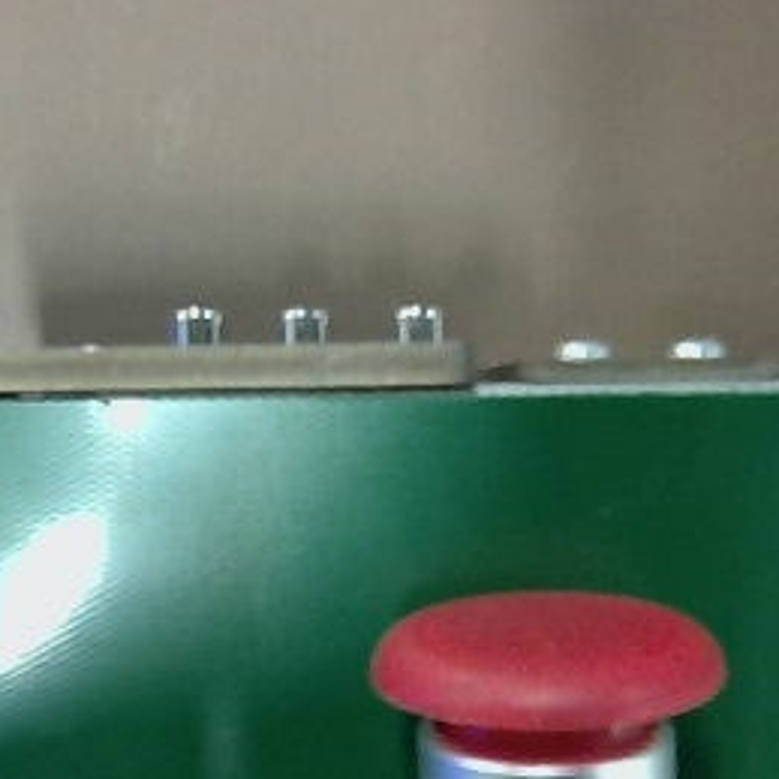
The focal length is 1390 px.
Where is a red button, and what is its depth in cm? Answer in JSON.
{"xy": [506, 660], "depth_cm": 16.8}
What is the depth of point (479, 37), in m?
0.24
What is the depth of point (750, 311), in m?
0.24
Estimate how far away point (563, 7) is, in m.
0.23
